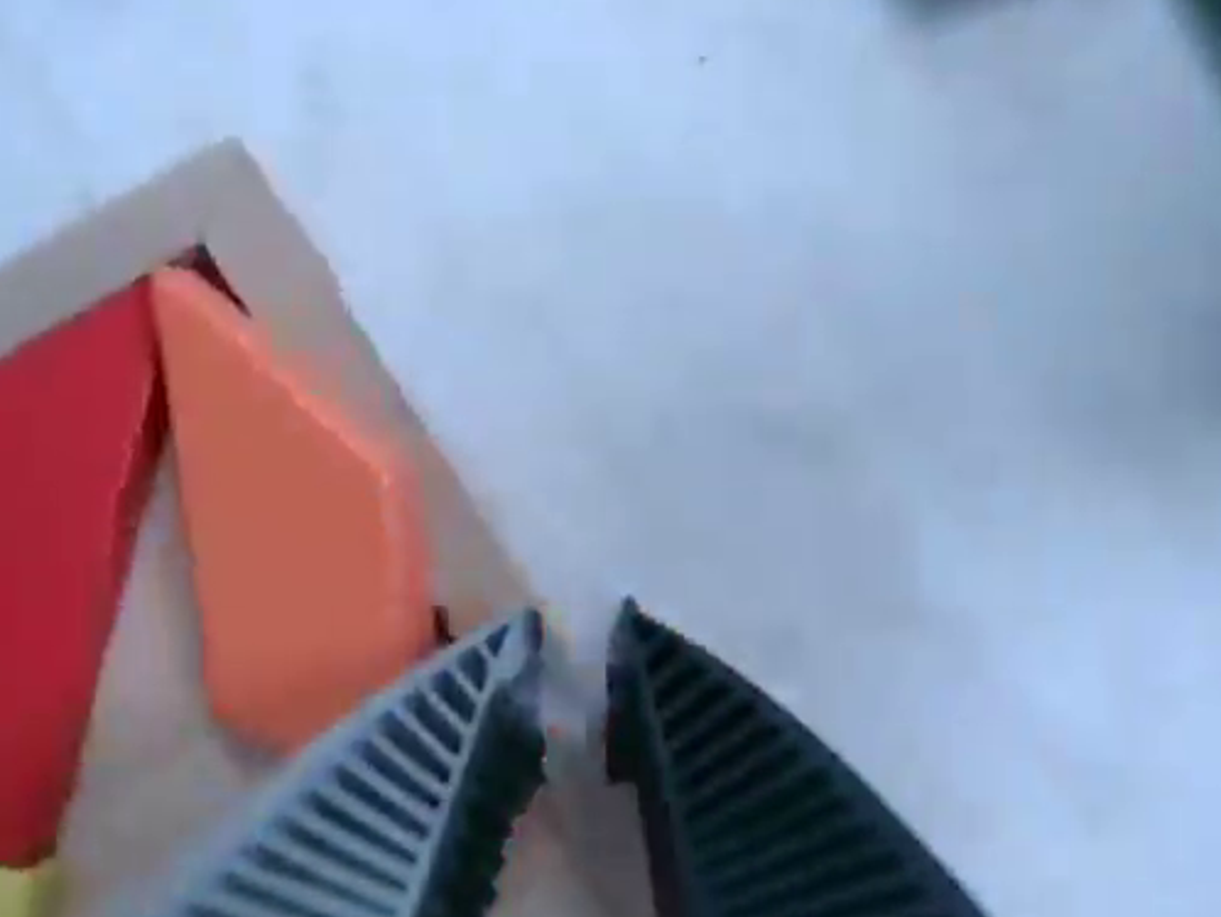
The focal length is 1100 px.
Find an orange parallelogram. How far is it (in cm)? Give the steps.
Location: (290, 535)
Opposite edges: (182, 515), (417, 480)
Span in the image = sqrt((417 - 182)^2 + (515 - 480)^2) = 238 px
Physical span: about 2.7 cm
Depth = focal length * physical span / span in the image = 1100 * 2.7 / 238 = 12.5 cm
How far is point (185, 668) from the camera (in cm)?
13.1
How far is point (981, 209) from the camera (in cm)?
14.0
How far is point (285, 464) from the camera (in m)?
0.13
